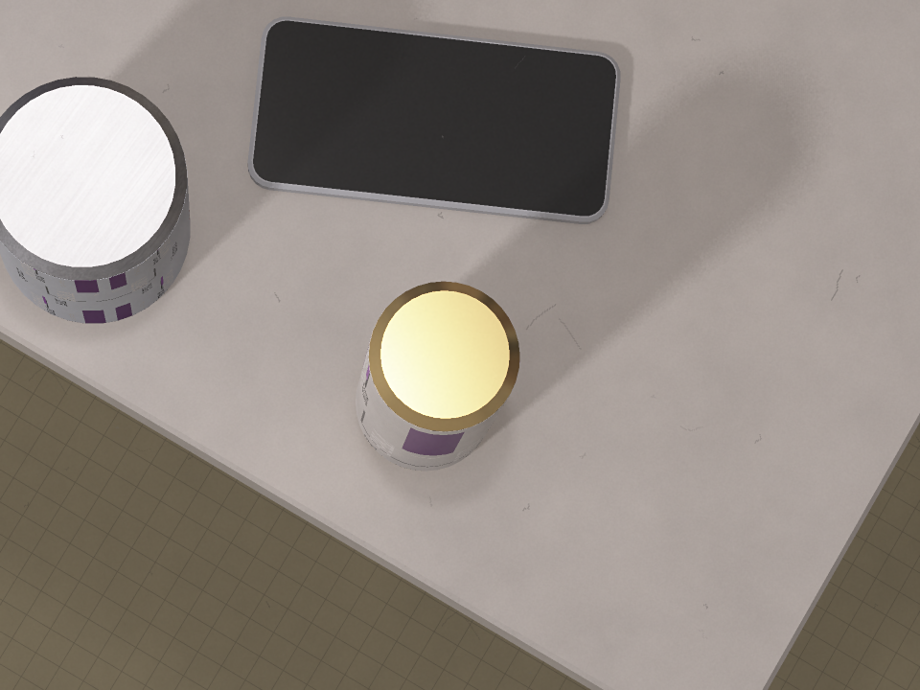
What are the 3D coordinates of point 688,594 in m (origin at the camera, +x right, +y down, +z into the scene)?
(0.088, 0.096, 1.339)

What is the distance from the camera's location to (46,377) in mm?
1979

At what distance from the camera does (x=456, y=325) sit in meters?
1.21

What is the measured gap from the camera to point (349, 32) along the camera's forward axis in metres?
1.35

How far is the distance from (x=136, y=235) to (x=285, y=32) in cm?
15.2

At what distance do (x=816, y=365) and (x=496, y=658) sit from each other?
651 millimetres

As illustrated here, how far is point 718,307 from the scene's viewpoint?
1.36m

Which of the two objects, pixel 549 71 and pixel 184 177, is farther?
pixel 549 71

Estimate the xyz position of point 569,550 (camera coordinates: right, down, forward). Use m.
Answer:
(0.042, 0.079, 1.338)

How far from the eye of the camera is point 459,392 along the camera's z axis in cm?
120.9

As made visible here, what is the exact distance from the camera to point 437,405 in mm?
1208

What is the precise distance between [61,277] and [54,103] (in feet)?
0.20

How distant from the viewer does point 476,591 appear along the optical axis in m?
1.33

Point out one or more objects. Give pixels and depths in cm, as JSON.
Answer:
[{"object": "phone", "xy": [434, 121], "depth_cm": 135.1}]

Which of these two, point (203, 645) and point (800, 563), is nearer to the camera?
point (800, 563)

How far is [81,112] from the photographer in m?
1.24

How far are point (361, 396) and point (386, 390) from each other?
7.6cm

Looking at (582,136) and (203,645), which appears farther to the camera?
(203,645)
